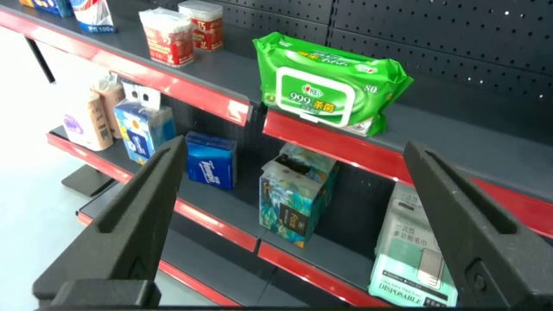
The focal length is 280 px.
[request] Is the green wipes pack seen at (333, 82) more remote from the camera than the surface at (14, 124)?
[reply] No
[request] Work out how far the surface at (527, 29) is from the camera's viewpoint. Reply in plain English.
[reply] Looks like 49.2 cm.
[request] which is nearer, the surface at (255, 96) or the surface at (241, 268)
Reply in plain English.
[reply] Going with the surface at (255, 96).
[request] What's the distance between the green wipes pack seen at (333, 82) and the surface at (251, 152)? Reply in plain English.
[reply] That's roughly 64.0 cm.
